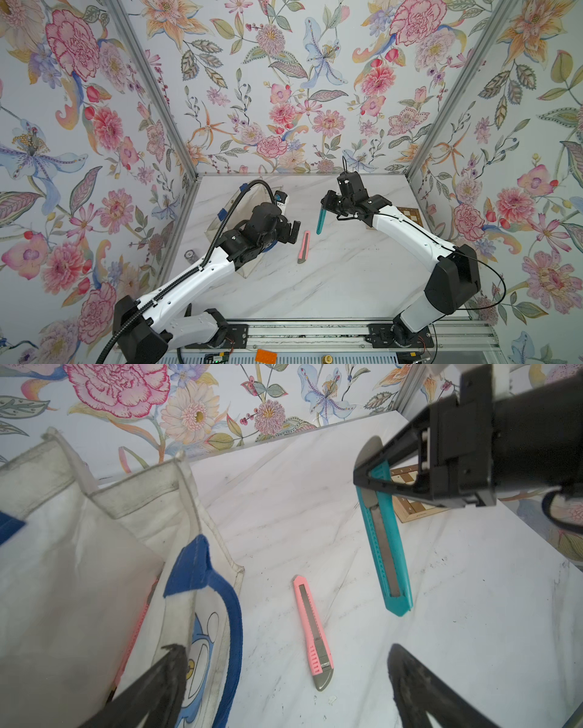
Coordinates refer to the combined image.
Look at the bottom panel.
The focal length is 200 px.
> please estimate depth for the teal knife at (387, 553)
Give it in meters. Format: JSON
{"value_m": 0.196}
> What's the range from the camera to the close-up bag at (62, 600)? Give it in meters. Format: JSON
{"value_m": 0.197}
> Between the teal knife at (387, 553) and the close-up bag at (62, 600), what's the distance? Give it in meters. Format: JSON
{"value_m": 0.315}
